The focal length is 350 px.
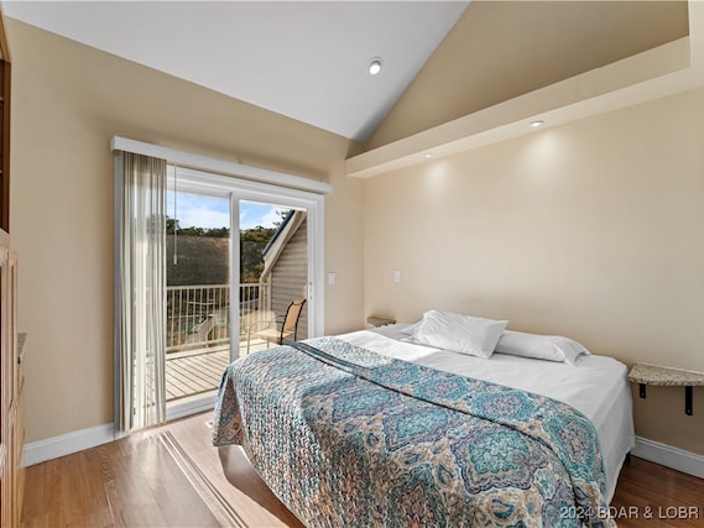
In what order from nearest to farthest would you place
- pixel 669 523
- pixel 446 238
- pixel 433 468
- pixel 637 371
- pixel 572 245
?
pixel 433 468 → pixel 669 523 → pixel 637 371 → pixel 572 245 → pixel 446 238

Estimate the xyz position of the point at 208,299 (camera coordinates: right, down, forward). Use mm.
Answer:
(-1306, 326, 3144)

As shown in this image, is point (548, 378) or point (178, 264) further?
point (178, 264)

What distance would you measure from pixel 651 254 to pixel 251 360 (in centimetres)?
275

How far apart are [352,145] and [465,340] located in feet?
9.04

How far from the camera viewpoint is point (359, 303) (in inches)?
173

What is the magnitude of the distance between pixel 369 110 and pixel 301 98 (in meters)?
0.86

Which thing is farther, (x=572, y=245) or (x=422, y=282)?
(x=422, y=282)

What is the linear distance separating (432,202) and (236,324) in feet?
7.59

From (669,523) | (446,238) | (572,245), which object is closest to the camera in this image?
(669,523)

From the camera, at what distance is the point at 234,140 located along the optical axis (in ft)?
10.5

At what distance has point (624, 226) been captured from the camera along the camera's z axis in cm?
252

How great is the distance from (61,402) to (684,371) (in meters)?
4.13

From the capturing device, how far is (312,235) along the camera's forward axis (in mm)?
3947

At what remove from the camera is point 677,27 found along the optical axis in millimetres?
2313

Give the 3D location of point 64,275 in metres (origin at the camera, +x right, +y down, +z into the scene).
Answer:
(-2.00, 0.08, 2.38)

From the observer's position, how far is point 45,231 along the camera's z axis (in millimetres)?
2301

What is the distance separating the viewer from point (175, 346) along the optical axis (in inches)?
117

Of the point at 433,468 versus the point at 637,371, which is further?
the point at 637,371

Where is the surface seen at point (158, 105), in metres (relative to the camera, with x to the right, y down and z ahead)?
(-1.56, -1.27, 2.77)

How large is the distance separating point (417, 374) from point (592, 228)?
5.88ft

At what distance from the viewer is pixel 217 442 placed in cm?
226

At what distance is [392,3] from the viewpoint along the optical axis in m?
2.99
